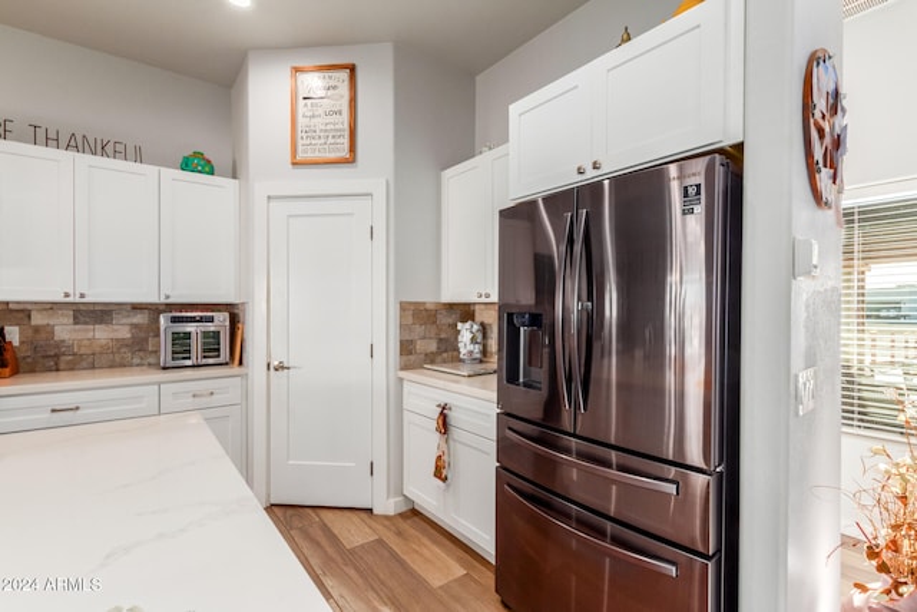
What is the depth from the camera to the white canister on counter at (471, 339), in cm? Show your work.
Edges: (469, 320), (470, 363)
Actual span across the line of sight: about 28.1 cm
Span in pixels = sqrt((470 - 469)^2 + (363 - 320)^2) = 43 px
Focal length: about 480 px
Distance = focal length * actual span / span in pixels = 480 * 28.1 / 43 = 313.7 cm
